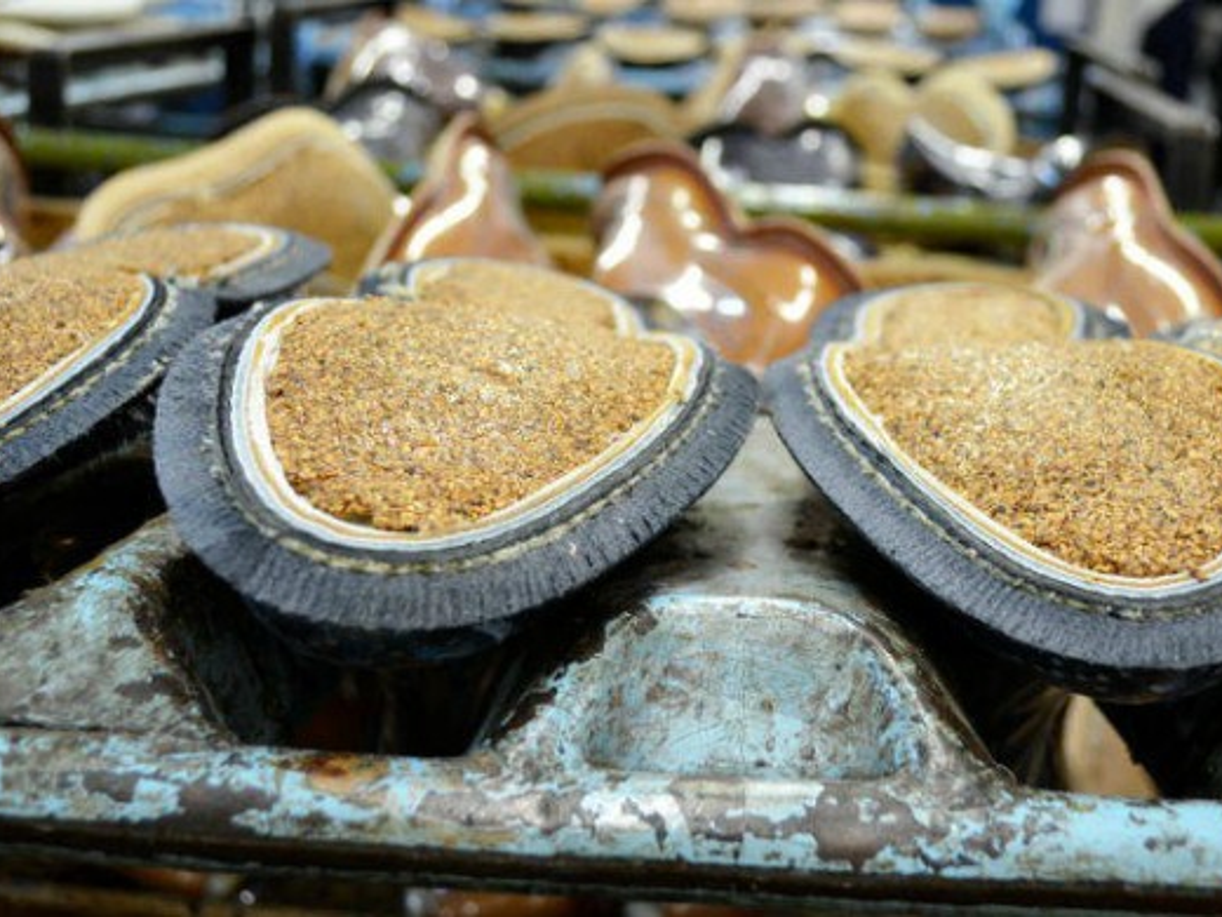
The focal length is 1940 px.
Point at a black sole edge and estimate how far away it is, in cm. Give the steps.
Location: (424, 581)
Edge pixels: (184, 534), (724, 469)
Span in the image = sqrt((724 - 184)^2 + (534 - 469)^2) = 544 px
Real span ≈ 10.3 cm
Distance = focal length * real span / span in the image = 1940 * 10.3 / 544 = 36.7 cm
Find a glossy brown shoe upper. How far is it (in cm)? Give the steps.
Location: (710, 257)
Edge pixels: (602, 191), (816, 318)
Span in the image = sqrt((816 - 602)^2 + (318 - 191)^2) = 249 px
Real span ≈ 7.1 cm
Distance = focal length * real span / span in the image = 1940 * 7.1 / 249 = 55.3 cm
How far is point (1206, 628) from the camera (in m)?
0.367
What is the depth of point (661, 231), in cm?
56.2
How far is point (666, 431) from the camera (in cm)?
39.7
